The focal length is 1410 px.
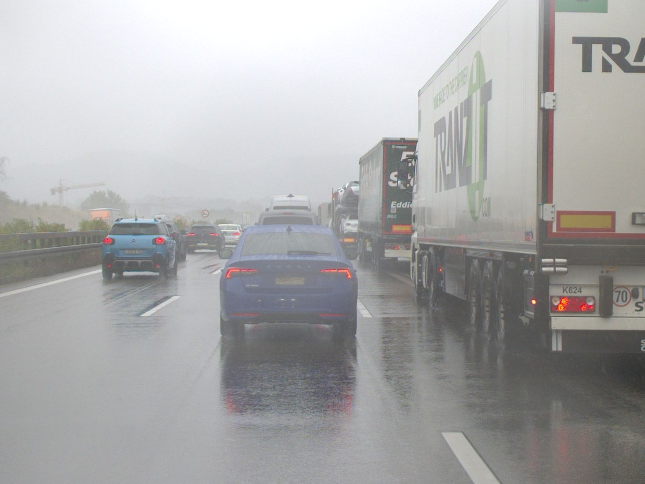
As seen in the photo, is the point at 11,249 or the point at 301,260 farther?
the point at 11,249

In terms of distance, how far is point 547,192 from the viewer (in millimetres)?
13198

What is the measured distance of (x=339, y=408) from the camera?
17.0m

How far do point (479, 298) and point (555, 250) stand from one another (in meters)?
0.84

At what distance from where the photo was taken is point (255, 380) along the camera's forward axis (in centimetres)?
1704

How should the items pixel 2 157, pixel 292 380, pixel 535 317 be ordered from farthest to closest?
pixel 2 157
pixel 292 380
pixel 535 317

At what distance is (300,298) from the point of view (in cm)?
1704

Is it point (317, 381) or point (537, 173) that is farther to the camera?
point (317, 381)

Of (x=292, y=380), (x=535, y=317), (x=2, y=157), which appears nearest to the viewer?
(x=535, y=317)

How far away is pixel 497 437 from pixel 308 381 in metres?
4.23

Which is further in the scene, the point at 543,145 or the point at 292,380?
the point at 292,380

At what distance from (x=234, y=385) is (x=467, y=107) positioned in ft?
17.8

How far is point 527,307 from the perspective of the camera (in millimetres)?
13260

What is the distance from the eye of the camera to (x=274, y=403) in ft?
55.6

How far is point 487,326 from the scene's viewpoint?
43.7ft

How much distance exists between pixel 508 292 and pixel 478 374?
0.81m

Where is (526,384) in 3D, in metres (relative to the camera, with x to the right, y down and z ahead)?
(1.93, 1.34, 13.32)

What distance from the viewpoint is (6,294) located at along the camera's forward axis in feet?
92.8

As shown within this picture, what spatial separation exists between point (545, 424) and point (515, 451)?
0.39m

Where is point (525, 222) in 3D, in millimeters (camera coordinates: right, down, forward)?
(1901, -181, 13237)

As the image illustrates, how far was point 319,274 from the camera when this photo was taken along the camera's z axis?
56.1 ft

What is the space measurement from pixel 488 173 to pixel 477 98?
0.71 meters

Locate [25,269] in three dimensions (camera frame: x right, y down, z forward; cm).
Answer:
(-747, 68, 3545)
